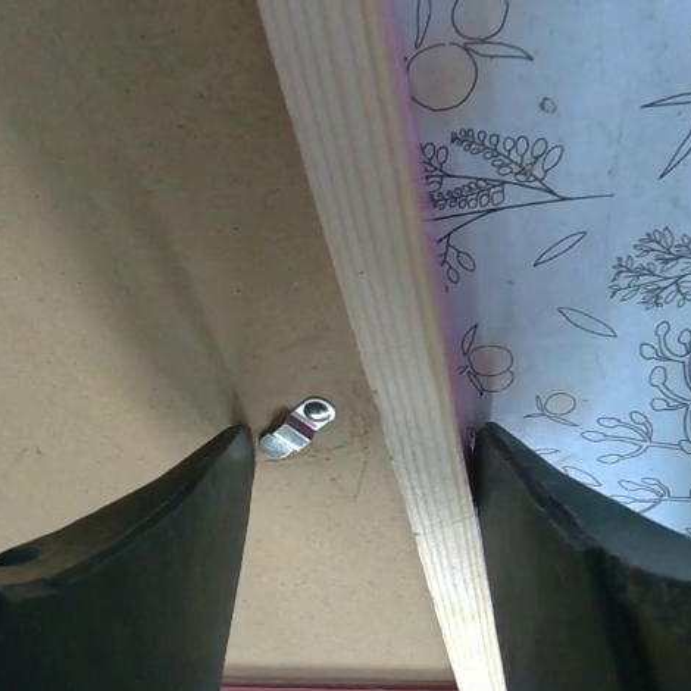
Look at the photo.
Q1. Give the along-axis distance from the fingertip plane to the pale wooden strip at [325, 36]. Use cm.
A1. 1.3cm

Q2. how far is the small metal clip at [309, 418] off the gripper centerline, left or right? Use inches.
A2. left: 0.5in

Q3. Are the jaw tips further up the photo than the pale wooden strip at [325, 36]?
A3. no

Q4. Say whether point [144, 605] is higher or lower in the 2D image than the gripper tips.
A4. lower

